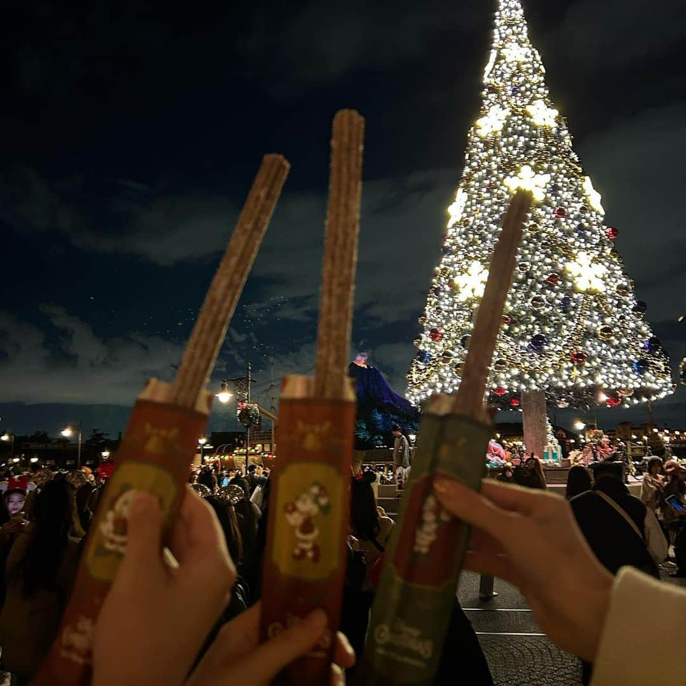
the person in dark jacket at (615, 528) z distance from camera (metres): 4.7
